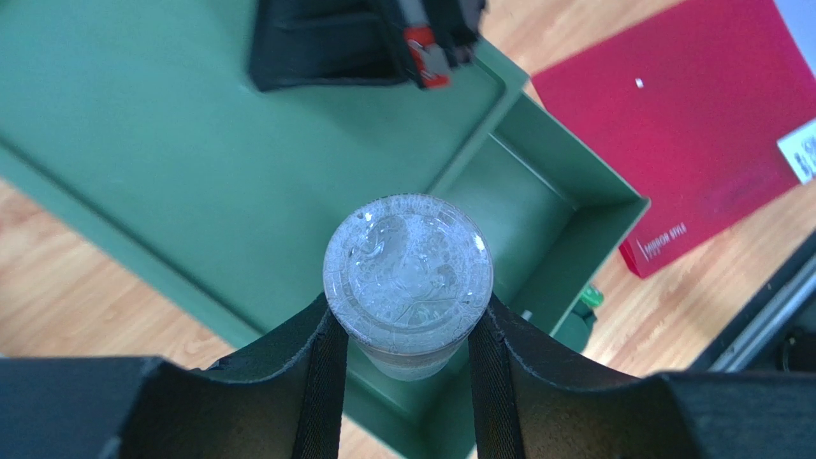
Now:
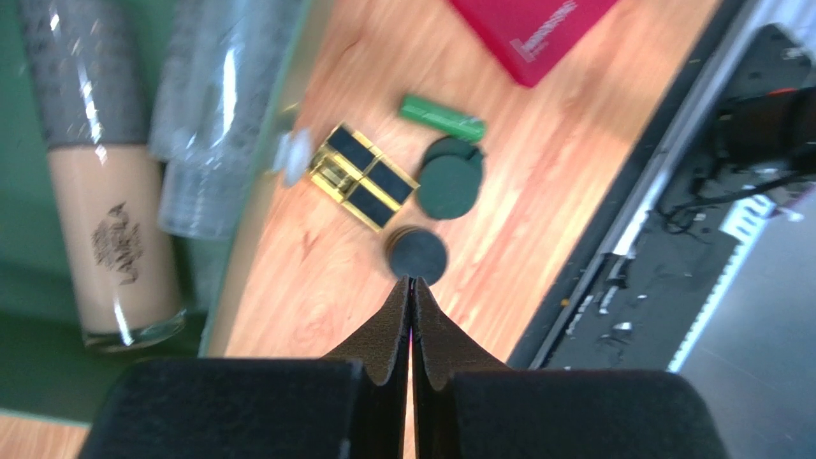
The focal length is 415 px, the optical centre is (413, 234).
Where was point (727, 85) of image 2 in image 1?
[794, 313]
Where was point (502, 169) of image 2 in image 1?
[606, 331]
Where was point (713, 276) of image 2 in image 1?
out of view
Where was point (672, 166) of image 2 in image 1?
[741, 366]
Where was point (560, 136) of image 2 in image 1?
[655, 318]
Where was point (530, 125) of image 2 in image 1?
[634, 304]
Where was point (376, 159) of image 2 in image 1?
hidden
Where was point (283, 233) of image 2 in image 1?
hidden
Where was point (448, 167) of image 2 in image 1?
[569, 321]
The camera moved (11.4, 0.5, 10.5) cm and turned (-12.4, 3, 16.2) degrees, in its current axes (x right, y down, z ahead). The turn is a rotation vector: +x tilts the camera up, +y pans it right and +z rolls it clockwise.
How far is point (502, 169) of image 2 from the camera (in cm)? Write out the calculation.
Same point in image 1: (606, 331)
Lens distortion: small
Without the rotation = (606, 331) rotated by (12.4, -3, -16.2) degrees = (584, 187)
Parallax in x = 584 - 502 = 82 px
Pixels from centre = 584 - 413 = 171 px
Depth = (focal length · move right - pixels from centre · move ahead) / parallax = (415 · 11.4 - 171 · 10.5) / 82 = (4731 - 1795.5) / 82 = 2935.5 / 82 = 35.8 cm
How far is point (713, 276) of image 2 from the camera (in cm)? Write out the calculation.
Same point in image 1: out of view, so can't triangulate
Depth by eye ≈ 39.8 cm
